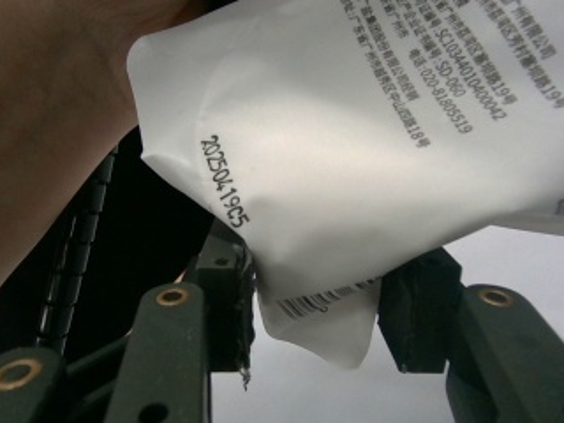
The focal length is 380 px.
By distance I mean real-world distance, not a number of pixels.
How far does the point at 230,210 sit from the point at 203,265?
1.2 centimetres

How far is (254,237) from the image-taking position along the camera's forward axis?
7.8 cm

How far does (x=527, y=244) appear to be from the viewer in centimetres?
22.3

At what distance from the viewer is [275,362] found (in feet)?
0.831

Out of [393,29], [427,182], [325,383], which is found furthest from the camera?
[325,383]

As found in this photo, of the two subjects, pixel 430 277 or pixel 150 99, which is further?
pixel 150 99

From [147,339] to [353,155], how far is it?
0.153 feet

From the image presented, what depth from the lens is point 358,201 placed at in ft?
0.230

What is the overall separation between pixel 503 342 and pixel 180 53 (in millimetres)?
95

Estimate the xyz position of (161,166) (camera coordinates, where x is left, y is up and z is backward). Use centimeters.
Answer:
(2.5, 0.9, -8.0)

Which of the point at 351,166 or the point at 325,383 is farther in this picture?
the point at 325,383

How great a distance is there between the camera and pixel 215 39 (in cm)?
9.7

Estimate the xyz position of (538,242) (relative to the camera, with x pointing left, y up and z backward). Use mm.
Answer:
(-147, -18, -220)

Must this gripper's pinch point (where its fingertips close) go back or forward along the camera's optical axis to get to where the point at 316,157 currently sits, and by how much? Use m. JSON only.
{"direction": "back", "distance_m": 0.041}

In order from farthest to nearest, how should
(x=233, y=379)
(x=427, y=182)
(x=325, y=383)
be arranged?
(x=233, y=379) → (x=325, y=383) → (x=427, y=182)

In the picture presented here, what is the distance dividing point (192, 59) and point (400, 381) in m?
0.181

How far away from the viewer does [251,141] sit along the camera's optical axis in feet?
0.247

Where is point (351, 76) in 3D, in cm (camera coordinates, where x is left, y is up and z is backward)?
(-1.4, 2.7, -7.6)

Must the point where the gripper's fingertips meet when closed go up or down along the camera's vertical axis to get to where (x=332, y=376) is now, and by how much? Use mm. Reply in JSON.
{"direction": "down", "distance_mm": 89}

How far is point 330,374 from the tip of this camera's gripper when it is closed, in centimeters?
14.3

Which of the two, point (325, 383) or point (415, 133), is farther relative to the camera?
point (325, 383)

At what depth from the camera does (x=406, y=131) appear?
67mm

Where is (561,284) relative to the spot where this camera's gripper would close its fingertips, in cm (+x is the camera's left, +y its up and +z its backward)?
(-13.3, -3.0, -8.0)

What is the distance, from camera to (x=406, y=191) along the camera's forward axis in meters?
0.067

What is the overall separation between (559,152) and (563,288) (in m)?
0.155

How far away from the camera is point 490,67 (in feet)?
0.257

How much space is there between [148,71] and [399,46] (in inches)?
2.50
